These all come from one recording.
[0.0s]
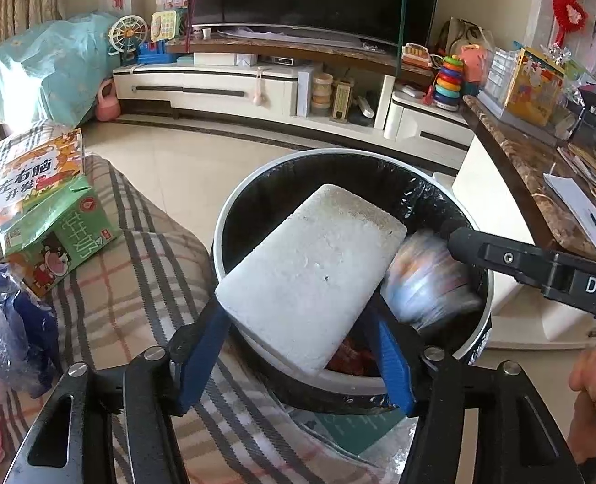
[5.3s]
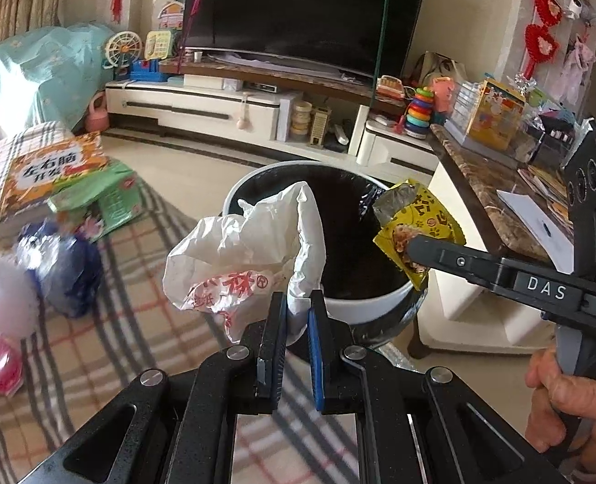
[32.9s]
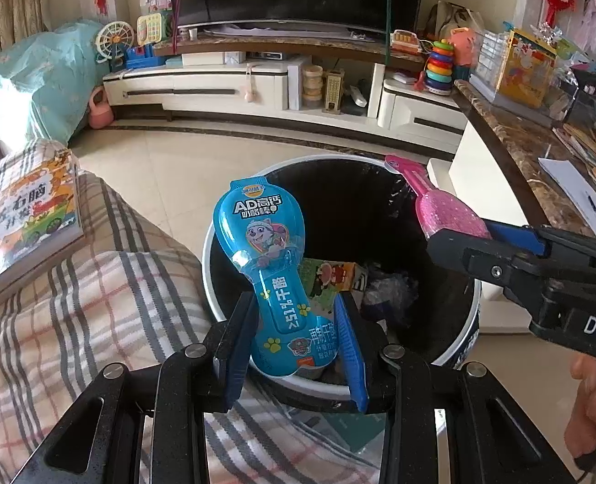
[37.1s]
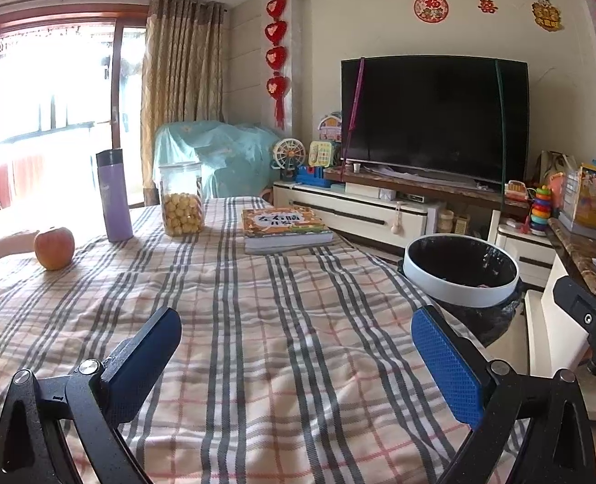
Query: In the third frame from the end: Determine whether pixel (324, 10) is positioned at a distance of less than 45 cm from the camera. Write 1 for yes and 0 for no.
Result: 0
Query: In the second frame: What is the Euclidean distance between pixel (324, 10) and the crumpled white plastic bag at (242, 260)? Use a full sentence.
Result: The distance of pixel (324, 10) from the crumpled white plastic bag at (242, 260) is about 137.9 cm.
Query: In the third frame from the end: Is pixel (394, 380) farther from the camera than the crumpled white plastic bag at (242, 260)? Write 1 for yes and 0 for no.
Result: 0
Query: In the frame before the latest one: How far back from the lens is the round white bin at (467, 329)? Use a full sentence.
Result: The z-distance from the camera to the round white bin at (467, 329) is 15.0 cm.
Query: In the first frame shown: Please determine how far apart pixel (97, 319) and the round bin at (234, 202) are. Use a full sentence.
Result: The Euclidean distance from pixel (97, 319) to the round bin at (234, 202) measures 12.5 cm.
